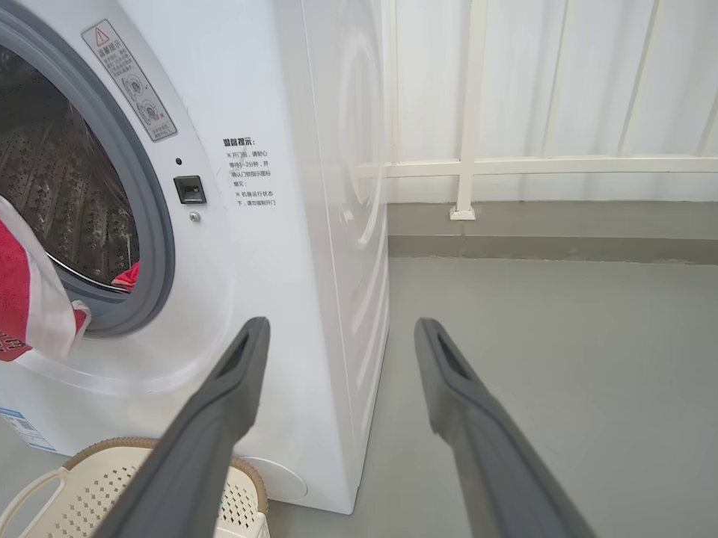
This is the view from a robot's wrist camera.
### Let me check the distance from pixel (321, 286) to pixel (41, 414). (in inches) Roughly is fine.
20 inches

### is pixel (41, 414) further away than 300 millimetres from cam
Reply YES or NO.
YES

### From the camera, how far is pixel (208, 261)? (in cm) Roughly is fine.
30 centimetres

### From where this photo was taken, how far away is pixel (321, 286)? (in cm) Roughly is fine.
29 centimetres

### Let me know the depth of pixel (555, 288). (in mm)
854 millimetres

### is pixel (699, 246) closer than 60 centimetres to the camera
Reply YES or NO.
NO

